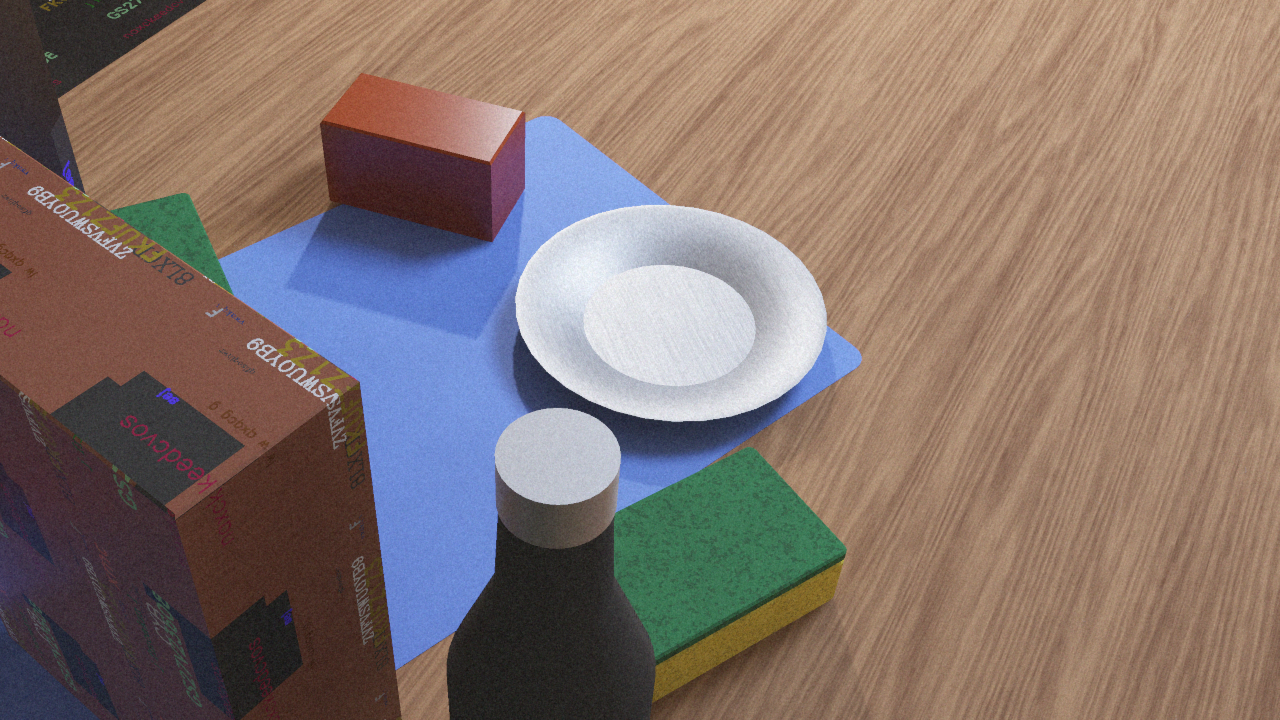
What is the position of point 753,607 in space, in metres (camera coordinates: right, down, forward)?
(0.045, 0.097, 0.534)

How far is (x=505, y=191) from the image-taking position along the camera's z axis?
0.719 m

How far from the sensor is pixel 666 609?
0.528 metres

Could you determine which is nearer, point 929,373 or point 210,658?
point 210,658

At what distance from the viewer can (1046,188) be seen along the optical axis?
78.6 cm

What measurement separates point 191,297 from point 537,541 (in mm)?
127

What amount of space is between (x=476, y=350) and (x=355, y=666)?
0.253 m

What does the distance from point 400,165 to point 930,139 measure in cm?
31.9

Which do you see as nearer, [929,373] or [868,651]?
[868,651]

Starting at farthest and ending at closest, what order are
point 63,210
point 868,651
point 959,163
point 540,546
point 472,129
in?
1. point 959,163
2. point 472,129
3. point 868,651
4. point 63,210
5. point 540,546

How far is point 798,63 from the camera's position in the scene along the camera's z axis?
0.860 m

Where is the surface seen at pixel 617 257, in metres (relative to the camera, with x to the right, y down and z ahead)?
(-0.012, -0.053, 0.709)

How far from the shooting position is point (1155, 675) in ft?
1.843

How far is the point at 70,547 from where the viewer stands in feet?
1.316

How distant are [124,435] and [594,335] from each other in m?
0.351

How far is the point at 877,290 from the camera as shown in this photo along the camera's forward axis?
716mm

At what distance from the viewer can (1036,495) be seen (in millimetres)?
625
